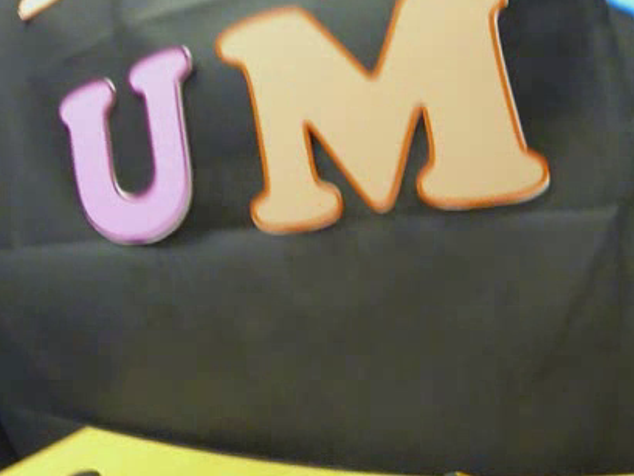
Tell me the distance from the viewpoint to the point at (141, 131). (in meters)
Approximately 0.650 meters.

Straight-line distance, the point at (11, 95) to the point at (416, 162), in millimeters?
Estimated: 756 millimeters.

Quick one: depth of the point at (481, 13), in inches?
It's about 18.5 inches away.

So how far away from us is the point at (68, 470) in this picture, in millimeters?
The camera is 565 millimeters from the point at (68, 470).

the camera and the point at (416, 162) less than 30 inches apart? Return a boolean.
True

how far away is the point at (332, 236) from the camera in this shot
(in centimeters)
Looks like 56.2 centimeters.

